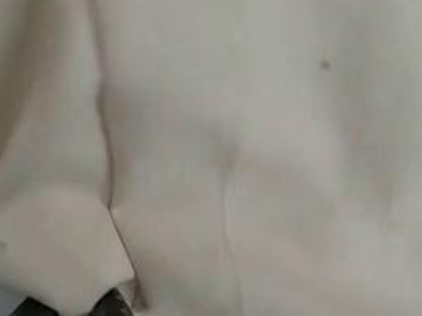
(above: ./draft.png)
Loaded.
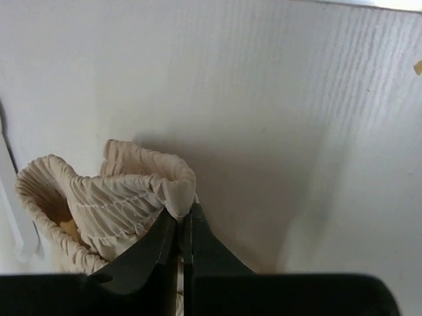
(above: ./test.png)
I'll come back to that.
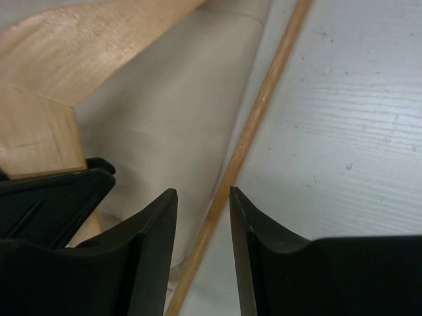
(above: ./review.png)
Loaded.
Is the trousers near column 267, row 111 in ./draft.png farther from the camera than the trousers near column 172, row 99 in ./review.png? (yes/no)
no
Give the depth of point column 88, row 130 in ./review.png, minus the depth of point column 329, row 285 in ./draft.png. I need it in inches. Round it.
2
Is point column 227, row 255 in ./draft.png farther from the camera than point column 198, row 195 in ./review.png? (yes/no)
no
